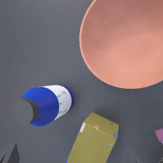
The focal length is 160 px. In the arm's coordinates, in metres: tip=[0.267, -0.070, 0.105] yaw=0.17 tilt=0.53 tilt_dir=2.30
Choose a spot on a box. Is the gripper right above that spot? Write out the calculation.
Box: at (91, 150)
Spot straight below the gripper: (102, 107)
Offset right in the picture ≈ -0.004 m
Offset up in the picture ≈ -0.046 m
Picture right, in the arm's axes = (cos(yaw), sin(yaw)) = (cos(0.17), sin(0.17)) = (0.986, 0.169)
Picture up, in the arm's axes = (-sin(yaw), cos(yaw)) = (-0.169, 0.986)
Move = offset right × picture right + offset up × picture up = -0.004 × (0.986, 0.169) + (-0.046) × (-0.169, 0.986) = (0.004, -0.046) m
Goal = tip + move = (0.267, -0.070) + (0.004, -0.046) = (0.271, -0.116) m
Distance to move = √(0.004² + (-0.046)²) = 0.046 m
Lined up (within 0.02 m)? 0.046 ≥ 0.02, so no
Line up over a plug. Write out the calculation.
Plug: at (162, 136)
Spot straight below the gripper: (102, 107)
Offset right in the picture ≈ 0.091 m
Offset up in the picture ≈ -0.033 m
Picture right, in the arm's axes = (cos(yaw), sin(yaw)) = (cos(0.17), sin(0.17)) = (0.986, 0.169)
Picture up, in the arm's axes = (-sin(yaw), cos(yaw)) = (-0.169, 0.986)
Move = offset right × picture right + offset up × picture up = 0.091 × (0.986, 0.169) + (-0.033) × (-0.169, 0.986) = (0.095, -0.017) m
Goal = tip + move = (0.267, -0.070) + (0.095, -0.017) = (0.362, -0.087) m
Distance to move = √(0.095² + (-0.017)²) = 0.097 m
Lined up before moving (within 0.02 m)? 0.097 ≥ 0.02, so no
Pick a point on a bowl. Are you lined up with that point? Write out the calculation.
Bowl: at (136, 40)
Spot straight below the gripper: (102, 107)
Offset right in the picture ≈ 0.045 m
Offset up in the picture ≈ 0.108 m
Picture right, in the arm's axes = (cos(yaw), sin(yaw)) = (cos(0.17), sin(0.17)) = (0.986, 0.169)
Picture up, in the arm's axes = (-sin(yaw), cos(yaw)) = (-0.169, 0.986)
Move = offset right × picture right + offset up × picture up = 0.045 × (0.986, 0.169) + 0.108 × (-0.169, 0.986) = (0.026, 0.114) m
Goal = tip + move = (0.267, -0.070) + (0.026, 0.114) = (0.293, 0.044) m
Distance to move = √(0.026² + 0.114²) = 0.117 m
Lined up (within 0.02 m)? 0.117 ≥ 0.02, so no
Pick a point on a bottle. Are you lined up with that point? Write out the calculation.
Bottle: at (42, 105)
Spot straight below the gripper: (102, 107)
Offset right in the picture ≈ -0.061 m
Offset up in the picture ≈ 0.015 m
Picture right, in the arm's axes = (cos(yaw), sin(yaw)) = (cos(0.17), sin(0.17)) = (0.986, 0.169)
Picture up, in the arm's axes = (-sin(yaw), cos(yaw)) = (-0.169, 0.986)
Move = offset right × picture right + offset up × picture up = -0.061 × (0.986, 0.169) + 0.015 × (-0.169, 0.986) = (-0.063, 0.004) m
Goal = tip + move = (0.267, -0.070) + (-0.063, 0.004) = (0.204, -0.066) m
Distance to move = √((-0.063)² + 0.004²) = 0.063 m
Lined up (within 0.02 m)? 0.063 ≥ 0.02, so no
